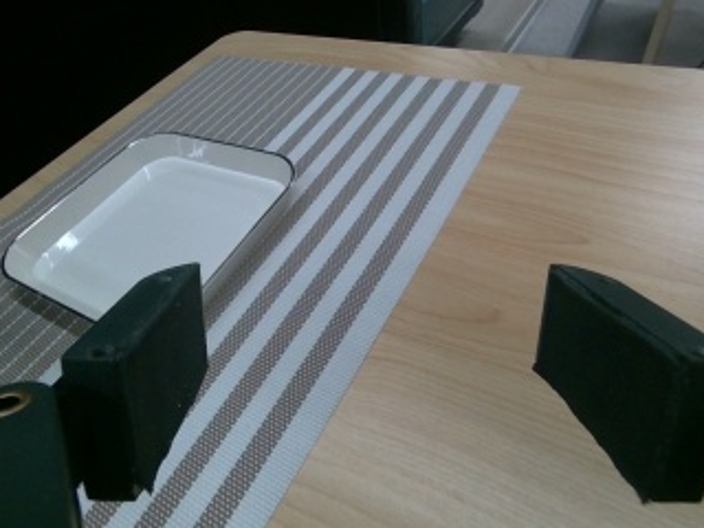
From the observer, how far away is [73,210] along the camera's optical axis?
0.319m

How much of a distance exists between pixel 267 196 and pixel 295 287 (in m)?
0.082

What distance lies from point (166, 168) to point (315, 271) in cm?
16.5

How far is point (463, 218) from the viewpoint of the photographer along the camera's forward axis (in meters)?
0.272

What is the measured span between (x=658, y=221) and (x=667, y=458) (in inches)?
8.71

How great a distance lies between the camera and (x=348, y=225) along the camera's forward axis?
28.2 cm

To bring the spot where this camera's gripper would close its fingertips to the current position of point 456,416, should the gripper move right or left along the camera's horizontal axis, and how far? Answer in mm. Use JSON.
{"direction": "right", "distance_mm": 38}

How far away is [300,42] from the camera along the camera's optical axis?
1.516ft

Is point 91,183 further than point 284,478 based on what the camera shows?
Yes

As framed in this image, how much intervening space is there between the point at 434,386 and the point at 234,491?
9.4 cm

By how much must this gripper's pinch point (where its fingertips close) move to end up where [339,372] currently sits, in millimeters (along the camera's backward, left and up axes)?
(-107, 10, -43)

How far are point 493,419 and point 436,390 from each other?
0.026 metres

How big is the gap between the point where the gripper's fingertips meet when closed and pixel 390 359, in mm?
115

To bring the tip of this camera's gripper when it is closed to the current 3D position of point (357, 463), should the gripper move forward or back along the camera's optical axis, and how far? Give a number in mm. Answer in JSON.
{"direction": "forward", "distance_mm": 79}

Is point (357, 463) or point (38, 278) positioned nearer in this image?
point (357, 463)

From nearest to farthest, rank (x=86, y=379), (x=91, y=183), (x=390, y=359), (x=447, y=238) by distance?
(x=86, y=379)
(x=390, y=359)
(x=447, y=238)
(x=91, y=183)

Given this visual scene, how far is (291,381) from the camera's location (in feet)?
0.722

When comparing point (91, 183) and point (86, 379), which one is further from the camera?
point (91, 183)

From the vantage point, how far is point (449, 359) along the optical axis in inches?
8.50

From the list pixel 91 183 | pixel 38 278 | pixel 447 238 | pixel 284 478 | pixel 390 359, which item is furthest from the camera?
pixel 91 183

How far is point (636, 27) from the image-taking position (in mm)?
1402

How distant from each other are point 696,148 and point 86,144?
0.442 metres

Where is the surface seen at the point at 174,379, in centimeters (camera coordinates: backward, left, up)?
(-8.0, 3.0, -2.0)

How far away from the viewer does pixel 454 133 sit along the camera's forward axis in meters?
0.327

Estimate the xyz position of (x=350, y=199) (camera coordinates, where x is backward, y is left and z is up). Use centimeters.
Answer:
(-29.8, 0.1, 4.0)

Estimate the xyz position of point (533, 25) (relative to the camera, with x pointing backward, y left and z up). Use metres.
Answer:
(-1.422, -0.533, 0.704)

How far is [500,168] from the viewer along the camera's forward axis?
29.6cm
